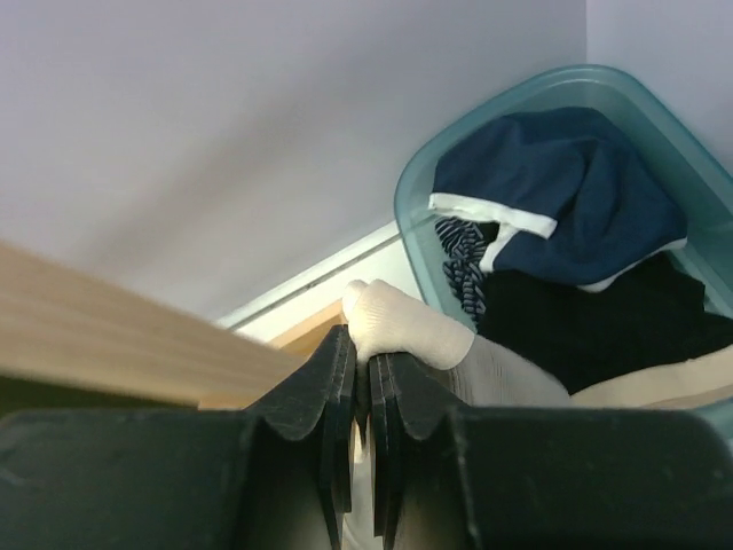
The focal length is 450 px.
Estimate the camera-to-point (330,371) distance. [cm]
Close to 9.9 cm.

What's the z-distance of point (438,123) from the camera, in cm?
Roughly 46.8 cm from the viewpoint.

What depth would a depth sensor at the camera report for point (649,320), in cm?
Around 34.3 cm.

